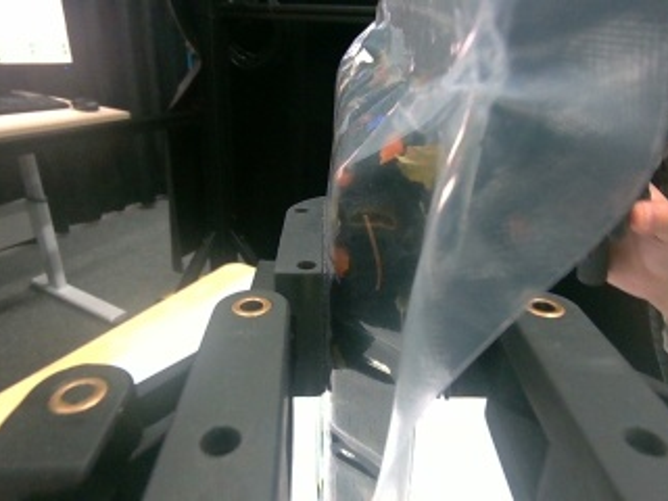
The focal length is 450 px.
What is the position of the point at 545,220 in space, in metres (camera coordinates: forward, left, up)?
(0.064, -0.030, 0.004)

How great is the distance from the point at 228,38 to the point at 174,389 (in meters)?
1.450

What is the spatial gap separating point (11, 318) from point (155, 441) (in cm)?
193.5

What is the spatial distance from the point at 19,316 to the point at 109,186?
36.06 inches

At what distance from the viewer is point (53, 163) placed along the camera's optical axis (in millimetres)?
2068

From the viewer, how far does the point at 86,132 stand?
1164 mm

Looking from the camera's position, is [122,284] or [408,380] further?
[122,284]

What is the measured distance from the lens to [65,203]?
217.4cm

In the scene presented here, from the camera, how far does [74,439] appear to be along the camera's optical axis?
0.053 meters

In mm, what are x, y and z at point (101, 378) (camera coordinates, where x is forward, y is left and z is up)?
(63, 32, -18)

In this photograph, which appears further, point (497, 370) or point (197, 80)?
point (197, 80)

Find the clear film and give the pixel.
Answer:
(483,209)

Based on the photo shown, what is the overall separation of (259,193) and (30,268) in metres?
1.169

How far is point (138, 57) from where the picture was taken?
228.7 centimetres

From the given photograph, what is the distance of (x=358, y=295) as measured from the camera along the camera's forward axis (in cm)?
8.9

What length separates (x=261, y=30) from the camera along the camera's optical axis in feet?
4.313

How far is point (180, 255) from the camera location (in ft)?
4.907
